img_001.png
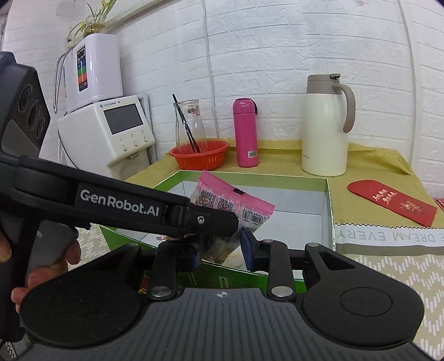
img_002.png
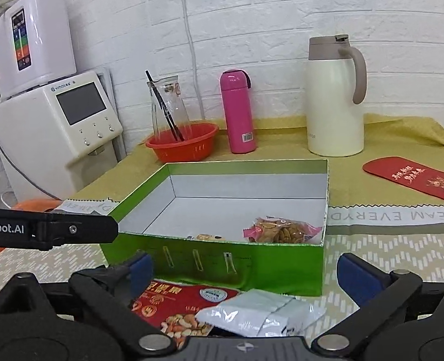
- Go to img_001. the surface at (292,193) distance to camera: 33.6 centimeters
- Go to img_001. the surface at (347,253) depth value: 23.6 centimeters
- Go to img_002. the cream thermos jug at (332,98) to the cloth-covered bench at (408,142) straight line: 23.4 centimeters
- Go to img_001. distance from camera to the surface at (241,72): 59.8 centimeters
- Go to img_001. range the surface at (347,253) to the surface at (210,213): 22.8 centimeters
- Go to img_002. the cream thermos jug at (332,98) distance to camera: 58.6 centimeters
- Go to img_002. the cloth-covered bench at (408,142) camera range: 62.7 centimeters
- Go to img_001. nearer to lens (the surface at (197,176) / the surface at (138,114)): The surface at (197,176)
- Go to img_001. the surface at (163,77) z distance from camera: 71.0 centimeters
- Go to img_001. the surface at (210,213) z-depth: 12.3 centimeters
